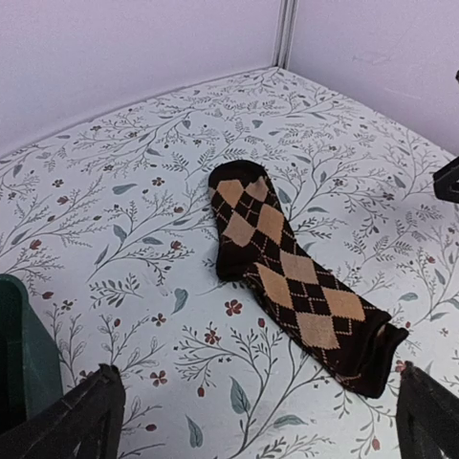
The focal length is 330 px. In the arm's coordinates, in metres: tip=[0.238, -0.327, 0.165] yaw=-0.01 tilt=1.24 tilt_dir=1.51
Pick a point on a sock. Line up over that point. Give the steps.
Sock: at (349, 335)
Where the gripper would land: (231, 445)
Gap right in the picture ≈ 0.099 m
Gap up in the picture ≈ 0.094 m
Picture right, in the arm's axes = (cos(yaw), sin(yaw)) = (cos(-0.01), sin(-0.01)) = (1.000, -0.010)
Picture up, in the arm's axes = (-sin(yaw), cos(yaw)) = (0.010, 1.000)
Move = gap right · picture right + gap up · picture up = 0.099 · (1.000, -0.010) + 0.094 · (0.010, 1.000) = (0.100, 0.093) m
Goal = tip + move = (0.238, -0.327) + (0.100, 0.093) = (0.338, -0.234) m
Distance to move = √(0.100² + 0.093²) = 0.137 m
Lined up before the move (within 0.02 m)? 0.137 ≥ 0.02, so no
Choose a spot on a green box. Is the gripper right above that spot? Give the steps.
Green box: at (7, 354)
Where the gripper would land: (231, 445)
Gap right in the picture ≈ -0.206 m
Gap up in the picture ≈ 0.042 m
Picture right, in the arm's axes = (cos(yaw), sin(yaw)) = (cos(-0.01), sin(-0.01)) = (1.000, -0.010)
Picture up, in the arm's axes = (-sin(yaw), cos(yaw)) = (0.010, 1.000)
Move = gap right · picture right + gap up · picture up = -0.206 · (1.000, -0.010) + 0.042 · (0.010, 1.000) = (-0.206, 0.044) m
Goal = tip + move = (0.238, -0.327) + (-0.206, 0.044) = (0.032, -0.283) m
Distance to move = √((-0.206)² + 0.044²) = 0.211 m
Lined up (within 0.02 m)? 0.211 ≥ 0.02, so no
